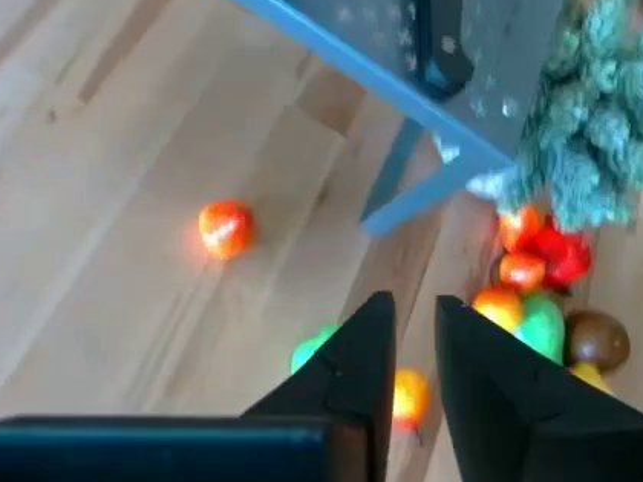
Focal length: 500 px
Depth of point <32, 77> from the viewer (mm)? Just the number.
273
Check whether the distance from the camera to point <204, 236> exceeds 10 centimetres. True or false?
True
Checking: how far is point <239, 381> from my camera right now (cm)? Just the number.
27.1
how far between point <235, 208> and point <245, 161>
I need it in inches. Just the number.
1.5
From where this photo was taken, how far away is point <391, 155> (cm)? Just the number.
33.8
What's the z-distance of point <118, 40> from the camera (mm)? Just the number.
294
